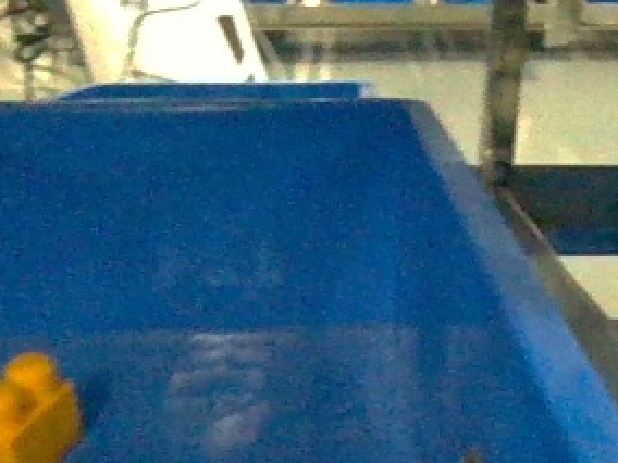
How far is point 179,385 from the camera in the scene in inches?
23.07

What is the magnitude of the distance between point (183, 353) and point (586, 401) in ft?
1.420

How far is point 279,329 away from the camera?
2.141 feet

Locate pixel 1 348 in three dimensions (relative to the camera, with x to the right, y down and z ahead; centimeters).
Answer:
(-21.7, 8.5, 64.3)

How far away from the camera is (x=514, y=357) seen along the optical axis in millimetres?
268

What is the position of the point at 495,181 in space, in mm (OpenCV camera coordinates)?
(222, -59, 1044)

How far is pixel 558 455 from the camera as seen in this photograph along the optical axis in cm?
21.7

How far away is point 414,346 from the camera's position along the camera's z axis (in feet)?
1.695

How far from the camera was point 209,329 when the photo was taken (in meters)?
0.654

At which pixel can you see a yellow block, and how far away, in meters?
[16,424], 0.470 meters

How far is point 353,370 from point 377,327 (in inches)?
2.38

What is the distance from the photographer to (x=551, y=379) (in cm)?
23.9

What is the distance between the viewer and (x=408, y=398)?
0.538 m
